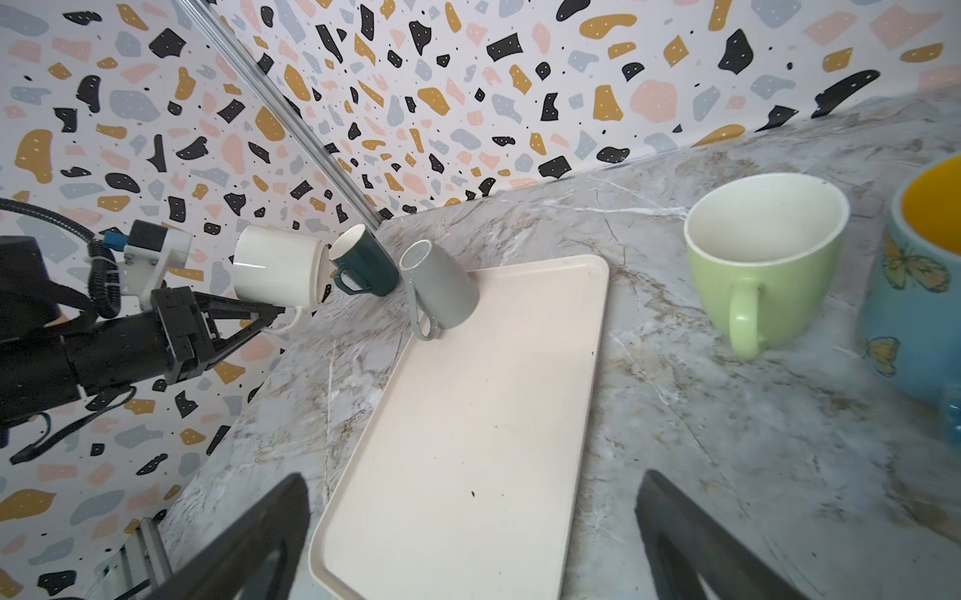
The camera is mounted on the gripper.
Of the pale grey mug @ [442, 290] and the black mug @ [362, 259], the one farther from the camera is the black mug.
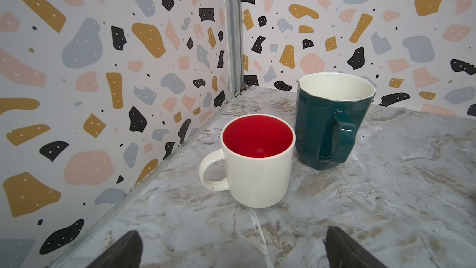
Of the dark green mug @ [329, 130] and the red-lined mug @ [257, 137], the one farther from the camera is the red-lined mug.
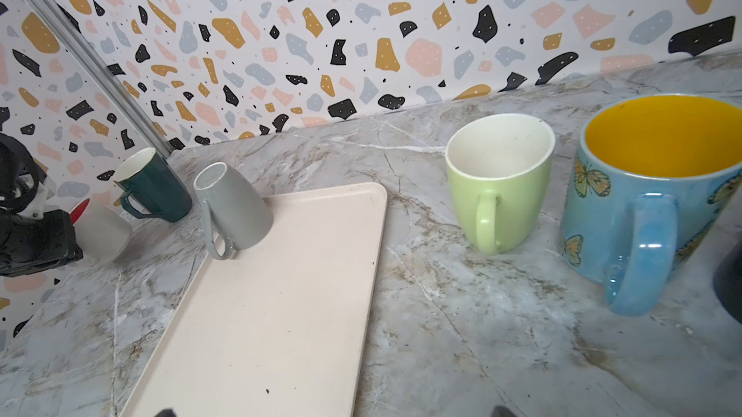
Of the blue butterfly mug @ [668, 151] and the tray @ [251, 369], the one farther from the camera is the tray.
